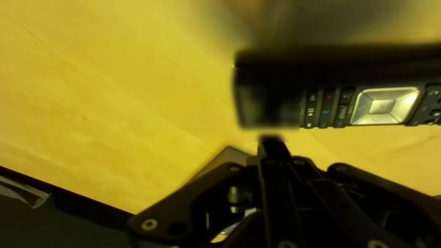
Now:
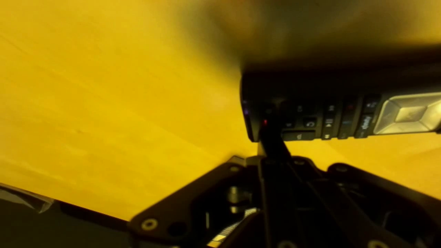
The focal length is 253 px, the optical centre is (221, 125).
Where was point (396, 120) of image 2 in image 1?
[369, 112]
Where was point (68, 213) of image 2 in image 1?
[62, 210]
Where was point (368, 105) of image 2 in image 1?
[344, 96]
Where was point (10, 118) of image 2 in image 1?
[22, 103]
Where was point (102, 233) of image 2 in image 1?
[96, 230]
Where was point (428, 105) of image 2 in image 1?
[396, 99]
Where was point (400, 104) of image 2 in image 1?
[372, 97]
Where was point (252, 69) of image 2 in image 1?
[245, 63]
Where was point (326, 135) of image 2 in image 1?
[308, 124]
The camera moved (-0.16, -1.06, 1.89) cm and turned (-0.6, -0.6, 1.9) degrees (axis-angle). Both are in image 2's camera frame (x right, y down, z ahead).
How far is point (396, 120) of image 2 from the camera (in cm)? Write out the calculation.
Same point in image 1: (369, 112)
Lens distortion: small
Corrected for the turn = (369, 112) rotated by (0.6, 0.6, -1.9) degrees = (372, 104)
Parallax in x = 372 - 396 = -24 px
Pixels from centre = 372 - 221 = 151 px
Depth = (focal length · move right - pixels from centre · move ahead) / parallax = (253 · (-0.16) - 151 · 1.89) / (-24) = (-40.48 - 285.39) / (-24) = -325.87 / (-24) = 13.6 cm
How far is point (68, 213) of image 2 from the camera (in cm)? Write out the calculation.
Same point in image 1: (62, 210)
Lens distortion: small
Corrected for the turn = (62, 210) rotated by (0.6, 0.6, -1.9) degrees = (69, 212)
Parallax in x = 69 - 68 = 1 px, too small to triangulate
Estimated depth ≈ 197.8 cm
